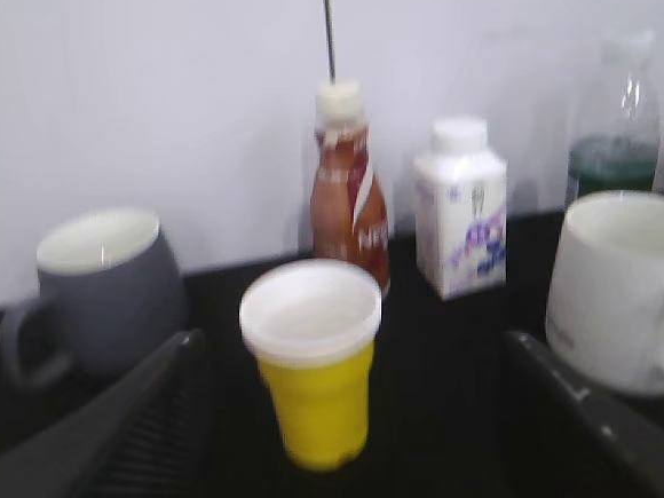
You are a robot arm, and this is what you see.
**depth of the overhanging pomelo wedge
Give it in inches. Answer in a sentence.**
I can't spot any overhanging pomelo wedge.

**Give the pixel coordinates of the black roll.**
I'd need a view that shows the black roll, and this one doesn't.

**Is the camera closer to the yellow cup than to the surface at 291,99?**
yes

